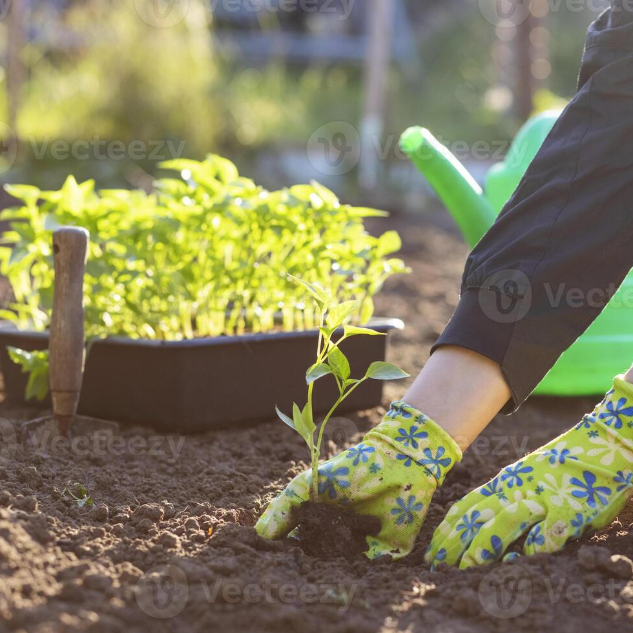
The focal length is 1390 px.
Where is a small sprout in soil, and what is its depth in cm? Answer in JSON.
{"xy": [332, 368], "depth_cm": 102.0}
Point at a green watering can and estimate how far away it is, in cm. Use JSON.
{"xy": [478, 219], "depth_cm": 130.0}
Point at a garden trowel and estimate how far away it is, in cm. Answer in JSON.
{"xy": [66, 347], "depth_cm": 114.6}
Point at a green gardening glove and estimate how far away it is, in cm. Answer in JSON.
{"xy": [561, 483], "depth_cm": 95.5}
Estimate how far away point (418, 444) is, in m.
0.971
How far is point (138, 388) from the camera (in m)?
1.231
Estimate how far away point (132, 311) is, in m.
1.252
